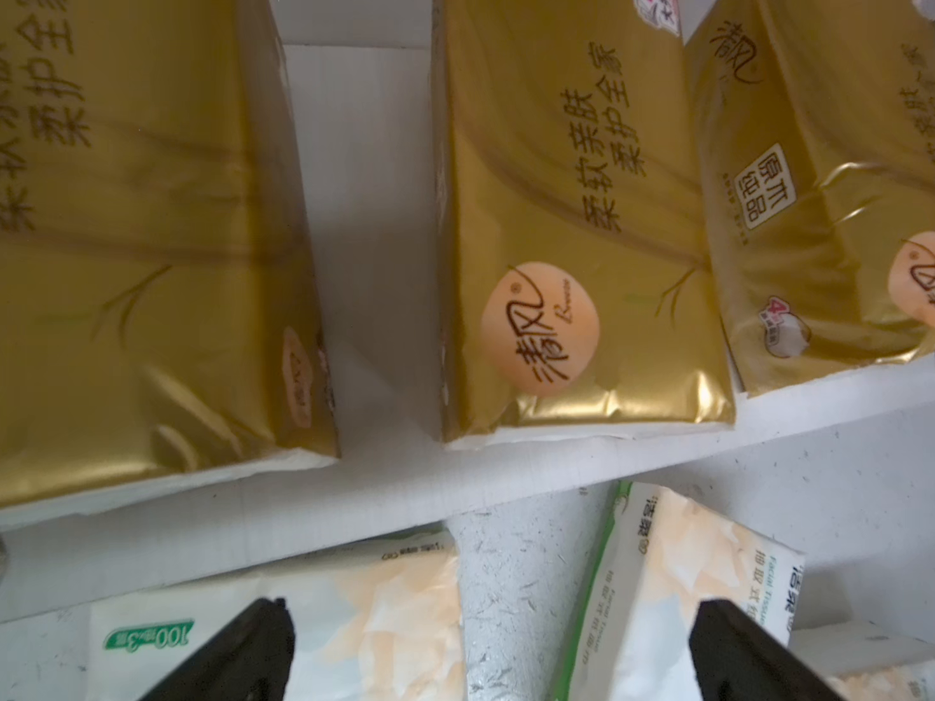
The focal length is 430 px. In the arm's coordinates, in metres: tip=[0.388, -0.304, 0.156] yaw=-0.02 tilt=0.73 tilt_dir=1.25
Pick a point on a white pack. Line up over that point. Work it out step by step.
White pack: pixel (680, 557)
Spot straight below the gripper: (440, 556)
Error right in the picture ≈ 0.111 m
Error up in the picture ≈ -0.004 m
Picture right, in the arm's axes = (cos(yaw), sin(yaw)) = (cos(-0.02), sin(-0.02)) = (1.000, -0.020)
Picture up, in the arm's axes = (-sin(yaw), cos(yaw)) = (0.020, 1.000)
Move = error right · picture right + error up · picture up = 0.111 · (1.000, -0.020) + (-0.004) · (0.020, 1.000) = (0.111, -0.006) m
Target = tip + move = (0.388, -0.304) + (0.111, -0.006) = (0.499, -0.310) m
Distance to move = √(0.111² + (-0.006)²) = 0.111 m
Already lined up (within 0.02 m)? 0.111 ≥ 0.02, so no
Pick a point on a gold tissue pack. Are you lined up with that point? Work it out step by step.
Gold tissue pack: pixel (103, 329)
Spot straight below the gripper: (440, 556)
Error right in the picture ≈ -0.081 m
Error up in the picture ≈ 0.056 m
Picture right, in the arm's axes = (cos(yaw), sin(yaw)) = (cos(-0.02), sin(-0.02)) = (1.000, -0.020)
Picture up, in the arm's axes = (-sin(yaw), cos(yaw)) = (0.020, 1.000)
Move = error right · picture right + error up · picture up = -0.081 · (1.000, -0.020) + 0.056 · (0.020, 1.000) = (-0.080, 0.058) m
Target = tip + move = (0.388, -0.304) + (-0.080, 0.058) = (0.308, -0.246) m
Distance to move = √((-0.080)² + 0.058²) = 0.099 m
Lined up (within 0.02 m)? 0.099 ≥ 0.02, so no
